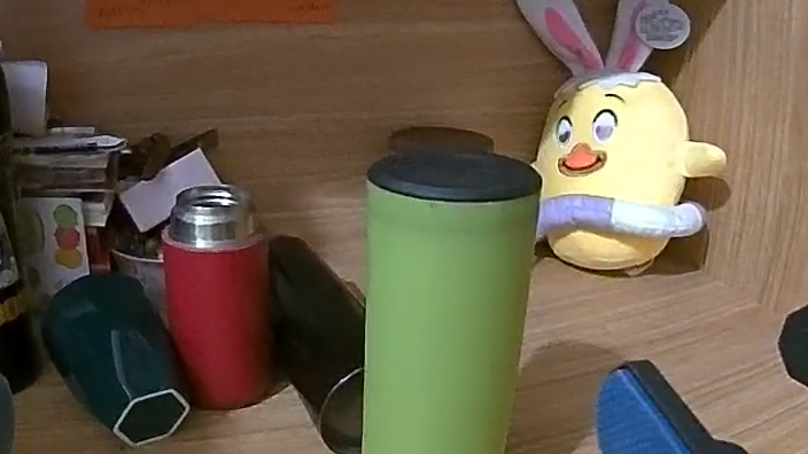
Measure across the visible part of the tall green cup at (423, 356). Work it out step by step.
True size ≈ 5.9 cm
Edge pixels: (365, 355), (518, 359)
Size in pixels = sqrt((518 - 365)^2 + (359 - 355)^2) = 153 px
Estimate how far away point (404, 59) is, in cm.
63.0
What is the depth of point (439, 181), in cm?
24.2
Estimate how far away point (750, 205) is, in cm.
52.8
